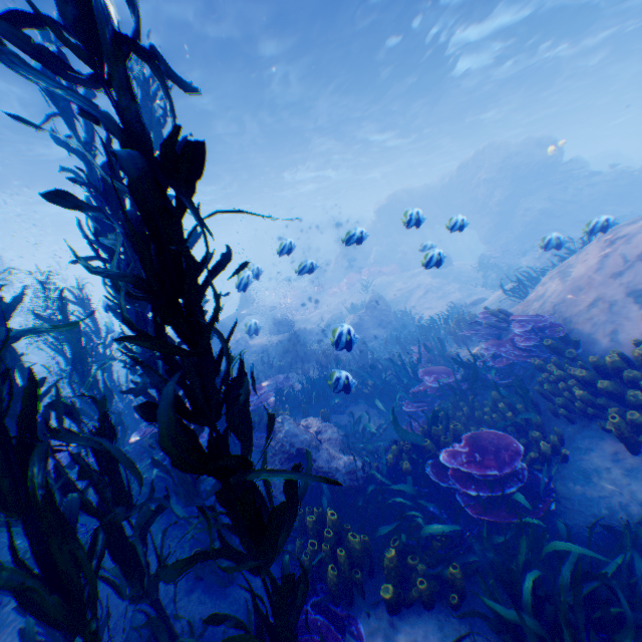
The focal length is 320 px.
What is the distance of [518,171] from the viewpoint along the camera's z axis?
22359 millimetres

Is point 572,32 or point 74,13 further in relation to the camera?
point 572,32

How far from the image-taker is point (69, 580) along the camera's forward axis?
6.15 feet

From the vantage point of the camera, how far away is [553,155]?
71.6 ft

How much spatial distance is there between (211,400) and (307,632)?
10.7 ft

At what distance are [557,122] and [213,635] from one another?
45.1 meters

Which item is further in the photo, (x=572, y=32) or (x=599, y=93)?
(x=599, y=93)

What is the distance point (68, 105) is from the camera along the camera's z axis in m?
4.63

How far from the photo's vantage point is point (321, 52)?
13.7 m

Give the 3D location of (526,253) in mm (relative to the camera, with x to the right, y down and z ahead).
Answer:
(12332, -4070, 19297)

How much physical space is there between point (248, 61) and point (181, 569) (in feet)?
54.8

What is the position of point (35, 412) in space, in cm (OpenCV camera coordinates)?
(-168, 54, 189)

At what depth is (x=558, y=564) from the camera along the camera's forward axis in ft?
12.2

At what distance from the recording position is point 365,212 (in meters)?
70.9

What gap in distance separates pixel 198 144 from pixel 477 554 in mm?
4980

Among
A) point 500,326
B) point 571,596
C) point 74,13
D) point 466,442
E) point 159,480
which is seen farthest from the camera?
point 500,326

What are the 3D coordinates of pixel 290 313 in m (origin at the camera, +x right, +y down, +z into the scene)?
(-2.76, -0.68, 28.94)

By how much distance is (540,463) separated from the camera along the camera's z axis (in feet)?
17.0

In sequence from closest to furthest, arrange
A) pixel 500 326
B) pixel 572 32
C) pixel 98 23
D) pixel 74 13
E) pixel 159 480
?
pixel 98 23
pixel 74 13
pixel 159 480
pixel 500 326
pixel 572 32

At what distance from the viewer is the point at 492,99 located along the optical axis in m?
22.9

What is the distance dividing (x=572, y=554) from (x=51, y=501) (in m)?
4.51

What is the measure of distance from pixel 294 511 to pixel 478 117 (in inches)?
1275

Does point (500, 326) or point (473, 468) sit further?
point (500, 326)
